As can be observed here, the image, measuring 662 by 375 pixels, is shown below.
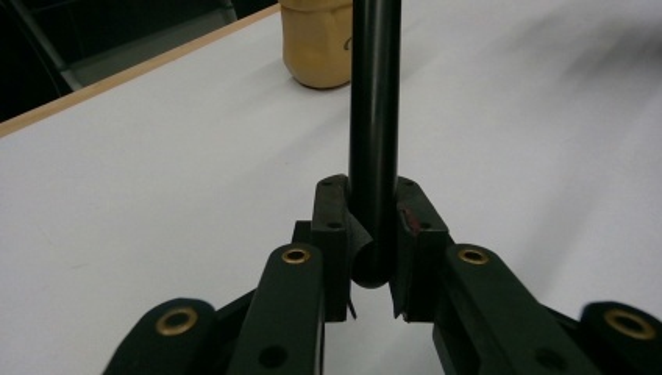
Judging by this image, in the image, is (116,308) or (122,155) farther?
(122,155)

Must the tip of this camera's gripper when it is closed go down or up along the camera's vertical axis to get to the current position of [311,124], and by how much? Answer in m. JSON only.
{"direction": "up", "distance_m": 0.053}

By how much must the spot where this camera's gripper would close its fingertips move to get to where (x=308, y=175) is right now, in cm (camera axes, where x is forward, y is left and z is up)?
(9.1, 2.4, 1.5)

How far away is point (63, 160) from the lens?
0.835ft

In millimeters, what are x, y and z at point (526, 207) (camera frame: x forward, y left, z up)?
(166, -96, -9)

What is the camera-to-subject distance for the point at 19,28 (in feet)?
3.897

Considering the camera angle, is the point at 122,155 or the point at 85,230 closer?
the point at 85,230

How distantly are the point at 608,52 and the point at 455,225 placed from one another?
21.6 cm

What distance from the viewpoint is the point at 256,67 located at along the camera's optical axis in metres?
0.325

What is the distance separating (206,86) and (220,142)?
0.098 m

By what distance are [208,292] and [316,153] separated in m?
0.105

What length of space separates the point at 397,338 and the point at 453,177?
0.095 m

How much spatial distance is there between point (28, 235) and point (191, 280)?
4.74 inches

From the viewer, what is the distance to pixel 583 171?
0.581 ft

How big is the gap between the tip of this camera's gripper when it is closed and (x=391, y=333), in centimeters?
5.4

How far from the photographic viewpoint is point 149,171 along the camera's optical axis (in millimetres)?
230

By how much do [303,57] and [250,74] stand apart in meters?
0.080

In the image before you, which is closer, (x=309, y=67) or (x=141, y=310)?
(x=141, y=310)

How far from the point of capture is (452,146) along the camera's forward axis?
8.07 inches

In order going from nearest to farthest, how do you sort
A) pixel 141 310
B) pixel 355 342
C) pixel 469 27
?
1. pixel 355 342
2. pixel 141 310
3. pixel 469 27

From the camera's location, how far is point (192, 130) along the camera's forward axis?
0.259 m

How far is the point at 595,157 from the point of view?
0.600 ft

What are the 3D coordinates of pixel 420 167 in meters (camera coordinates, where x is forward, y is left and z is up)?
(0.195, -0.051, 0.012)

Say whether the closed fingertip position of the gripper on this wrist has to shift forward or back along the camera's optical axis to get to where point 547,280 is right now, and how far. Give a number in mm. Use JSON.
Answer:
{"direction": "forward", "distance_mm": 24}

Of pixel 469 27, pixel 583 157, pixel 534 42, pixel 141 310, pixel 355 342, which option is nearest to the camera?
pixel 355 342

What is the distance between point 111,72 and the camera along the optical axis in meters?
1.441

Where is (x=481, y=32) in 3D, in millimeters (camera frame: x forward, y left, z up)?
(313, -139, 145)
